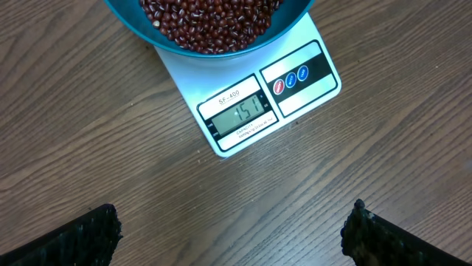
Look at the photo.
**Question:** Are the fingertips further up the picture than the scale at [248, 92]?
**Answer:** no

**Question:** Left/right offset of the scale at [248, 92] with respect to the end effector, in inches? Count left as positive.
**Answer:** -0.5

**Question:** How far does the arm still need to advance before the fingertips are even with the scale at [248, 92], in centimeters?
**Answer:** 16.4

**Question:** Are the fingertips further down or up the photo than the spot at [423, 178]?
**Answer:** down

